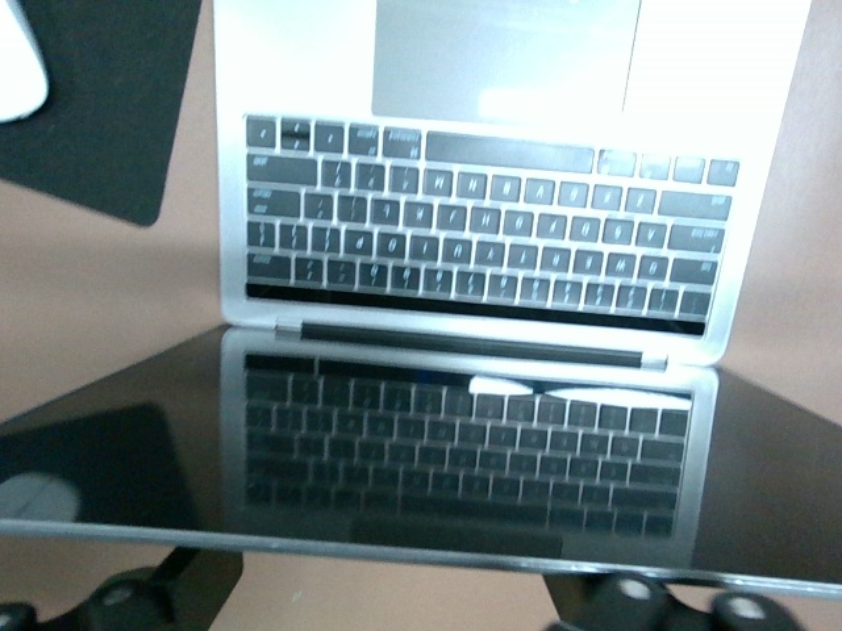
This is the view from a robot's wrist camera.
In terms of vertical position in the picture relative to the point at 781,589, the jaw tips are further up.
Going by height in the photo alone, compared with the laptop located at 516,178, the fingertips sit lower.
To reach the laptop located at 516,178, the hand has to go right.
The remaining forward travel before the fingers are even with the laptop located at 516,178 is 12.9 centimetres.
